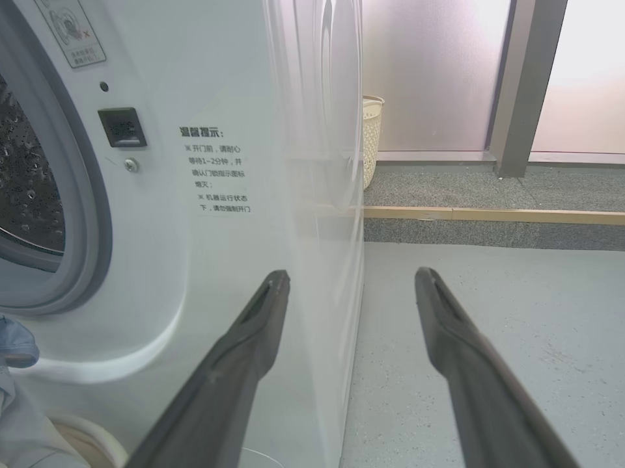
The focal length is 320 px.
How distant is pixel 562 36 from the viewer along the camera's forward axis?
2.695 ft

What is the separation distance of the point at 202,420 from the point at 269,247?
0.455 feet

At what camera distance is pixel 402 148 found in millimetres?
1131

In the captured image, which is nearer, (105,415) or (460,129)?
(105,415)

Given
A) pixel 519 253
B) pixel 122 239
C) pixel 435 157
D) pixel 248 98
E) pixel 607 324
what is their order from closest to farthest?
pixel 248 98 < pixel 122 239 < pixel 607 324 < pixel 519 253 < pixel 435 157

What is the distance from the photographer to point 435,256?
853 millimetres

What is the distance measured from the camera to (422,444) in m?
0.467

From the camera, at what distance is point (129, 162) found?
0.206 metres

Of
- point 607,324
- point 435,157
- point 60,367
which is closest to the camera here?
point 60,367

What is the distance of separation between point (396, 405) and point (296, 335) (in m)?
0.389

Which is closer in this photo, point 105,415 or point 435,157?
point 105,415

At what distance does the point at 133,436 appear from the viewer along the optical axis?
38.8 centimetres

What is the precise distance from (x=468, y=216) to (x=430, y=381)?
18.56 inches

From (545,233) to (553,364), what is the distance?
405 millimetres

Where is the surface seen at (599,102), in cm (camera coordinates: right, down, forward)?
(90.1, -41.8, 88.1)

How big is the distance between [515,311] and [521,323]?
0.114 feet

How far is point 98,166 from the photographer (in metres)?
0.219

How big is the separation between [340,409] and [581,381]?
45.3 centimetres

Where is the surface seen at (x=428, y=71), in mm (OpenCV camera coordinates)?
(371, -530, 992)

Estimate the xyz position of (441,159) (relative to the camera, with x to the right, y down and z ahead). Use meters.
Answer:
(0.438, -0.255, 1.046)

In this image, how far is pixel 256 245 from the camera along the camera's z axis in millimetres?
199

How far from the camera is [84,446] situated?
0.335m

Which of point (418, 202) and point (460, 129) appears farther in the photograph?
point (460, 129)
